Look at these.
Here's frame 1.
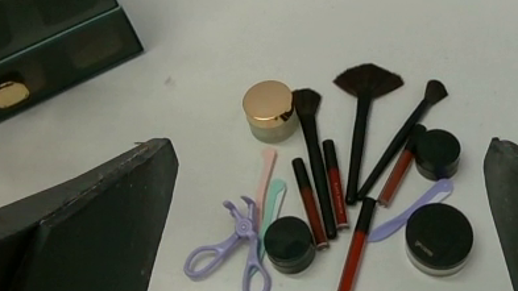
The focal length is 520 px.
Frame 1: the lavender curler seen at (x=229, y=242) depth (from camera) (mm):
503
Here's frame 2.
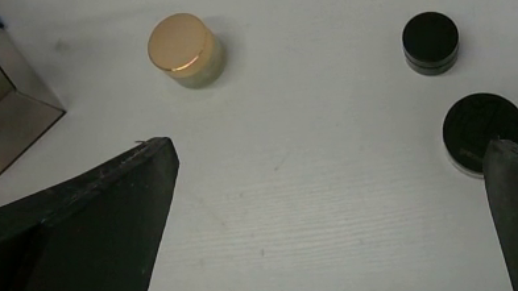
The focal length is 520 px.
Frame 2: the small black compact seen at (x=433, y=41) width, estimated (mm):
44
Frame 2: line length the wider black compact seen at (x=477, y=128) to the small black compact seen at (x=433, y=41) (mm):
78
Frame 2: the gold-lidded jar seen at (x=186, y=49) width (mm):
69
